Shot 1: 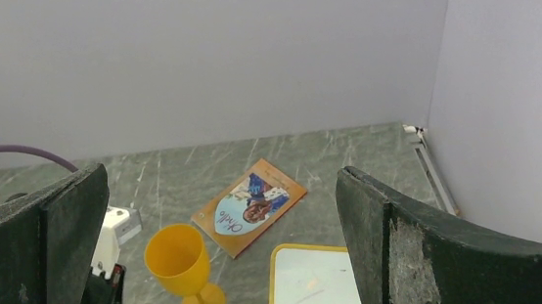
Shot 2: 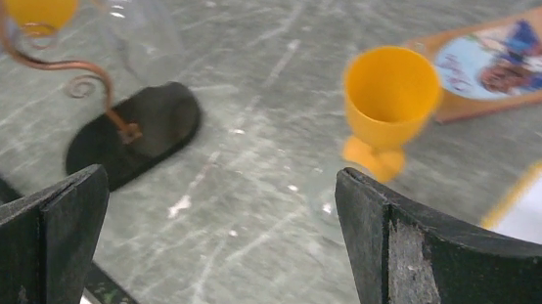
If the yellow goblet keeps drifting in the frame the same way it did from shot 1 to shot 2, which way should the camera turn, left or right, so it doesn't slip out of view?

right

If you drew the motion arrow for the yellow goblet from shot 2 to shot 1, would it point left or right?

left

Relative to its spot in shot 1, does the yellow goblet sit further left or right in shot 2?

right

